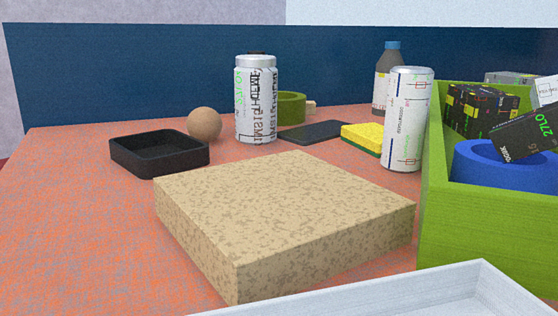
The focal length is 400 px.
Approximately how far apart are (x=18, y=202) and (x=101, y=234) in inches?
5.20

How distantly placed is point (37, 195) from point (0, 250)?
0.373 ft

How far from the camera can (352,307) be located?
9.93 inches

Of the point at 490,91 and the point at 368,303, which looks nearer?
the point at 368,303

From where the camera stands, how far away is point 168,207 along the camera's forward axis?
0.359 meters

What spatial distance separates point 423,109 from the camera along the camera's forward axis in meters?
0.491

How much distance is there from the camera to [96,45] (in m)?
0.706

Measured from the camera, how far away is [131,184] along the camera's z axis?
0.473 metres

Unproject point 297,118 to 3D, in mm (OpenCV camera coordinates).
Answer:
(35, -75, 749)

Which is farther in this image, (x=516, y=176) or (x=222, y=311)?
(x=516, y=176)

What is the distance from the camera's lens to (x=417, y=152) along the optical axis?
1.671ft

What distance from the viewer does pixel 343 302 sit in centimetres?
24.9

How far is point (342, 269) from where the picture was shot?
0.313m

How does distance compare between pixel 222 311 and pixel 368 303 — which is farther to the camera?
pixel 368 303

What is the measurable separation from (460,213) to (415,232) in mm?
90

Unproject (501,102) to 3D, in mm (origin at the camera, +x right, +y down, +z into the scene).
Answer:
(354, -89, 631)

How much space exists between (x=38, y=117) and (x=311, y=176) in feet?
1.850

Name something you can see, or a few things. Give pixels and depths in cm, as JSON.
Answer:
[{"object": "box", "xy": [478, 109], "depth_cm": 63.6}, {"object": "ball", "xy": [204, 124], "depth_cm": 60.3}, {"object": "cube", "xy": [310, 108], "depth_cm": 82.4}, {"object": "jar", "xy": [255, 99], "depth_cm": 59.5}]
